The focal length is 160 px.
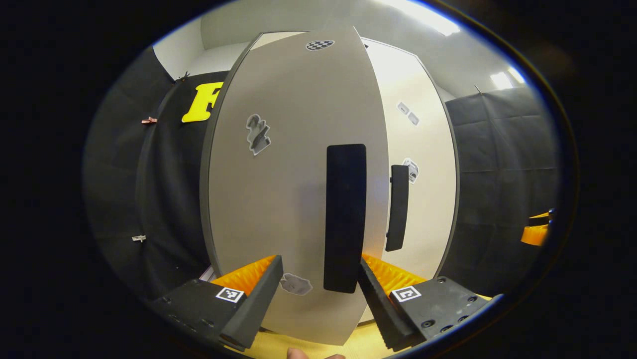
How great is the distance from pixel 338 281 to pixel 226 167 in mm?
211

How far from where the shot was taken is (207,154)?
0.205 meters

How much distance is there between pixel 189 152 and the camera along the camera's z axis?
1.948ft

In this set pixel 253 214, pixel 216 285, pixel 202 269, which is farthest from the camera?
pixel 202 269

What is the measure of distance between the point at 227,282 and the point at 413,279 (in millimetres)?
135

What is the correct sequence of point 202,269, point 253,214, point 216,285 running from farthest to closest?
point 202,269
point 253,214
point 216,285

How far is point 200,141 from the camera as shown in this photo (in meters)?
0.616

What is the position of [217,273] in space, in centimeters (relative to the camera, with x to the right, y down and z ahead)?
(-18.3, 19.0, 20.3)

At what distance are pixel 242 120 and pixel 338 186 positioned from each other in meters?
0.175

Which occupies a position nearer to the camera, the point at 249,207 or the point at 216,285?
the point at 216,285

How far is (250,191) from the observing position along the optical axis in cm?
18.3

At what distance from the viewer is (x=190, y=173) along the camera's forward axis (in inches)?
23.51

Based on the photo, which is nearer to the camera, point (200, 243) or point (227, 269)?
point (227, 269)

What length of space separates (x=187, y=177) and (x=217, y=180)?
62.0 centimetres

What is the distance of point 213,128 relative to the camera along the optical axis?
0.680 ft

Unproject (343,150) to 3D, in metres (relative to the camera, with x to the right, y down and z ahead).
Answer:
(0.021, -0.028, 0.122)

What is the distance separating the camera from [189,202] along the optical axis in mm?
590

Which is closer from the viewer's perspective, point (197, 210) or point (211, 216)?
point (211, 216)

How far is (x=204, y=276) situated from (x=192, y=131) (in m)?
0.746

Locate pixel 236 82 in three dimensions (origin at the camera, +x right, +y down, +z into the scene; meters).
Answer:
(-0.148, -0.206, 0.209)

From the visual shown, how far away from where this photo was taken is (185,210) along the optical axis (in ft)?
1.899

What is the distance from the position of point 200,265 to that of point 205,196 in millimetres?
776

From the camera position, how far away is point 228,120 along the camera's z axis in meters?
0.203
